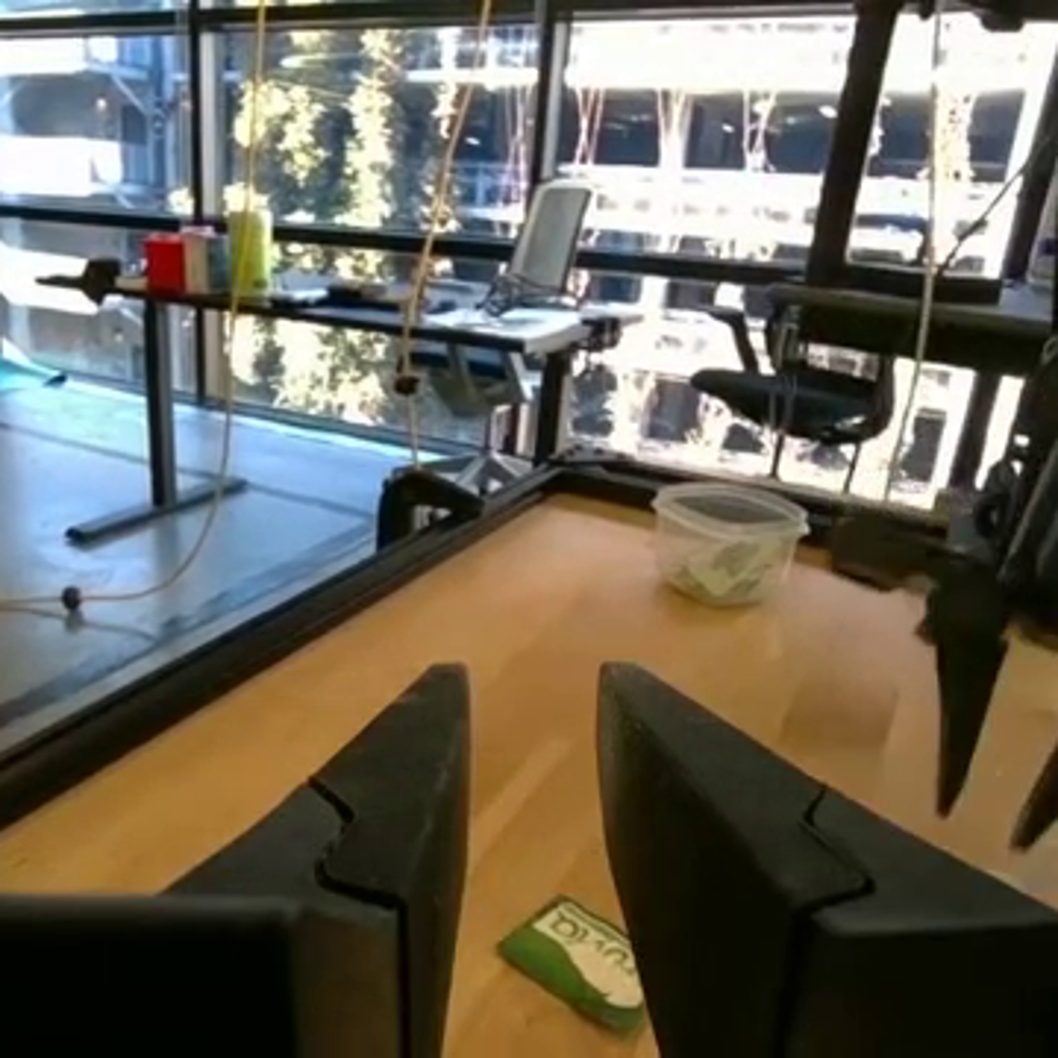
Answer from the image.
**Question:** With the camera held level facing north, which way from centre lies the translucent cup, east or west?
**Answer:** east

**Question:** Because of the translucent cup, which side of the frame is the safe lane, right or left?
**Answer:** left

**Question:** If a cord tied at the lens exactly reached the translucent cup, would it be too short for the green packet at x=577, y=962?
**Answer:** no

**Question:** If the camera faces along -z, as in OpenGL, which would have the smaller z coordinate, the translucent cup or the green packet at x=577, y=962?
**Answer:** the translucent cup

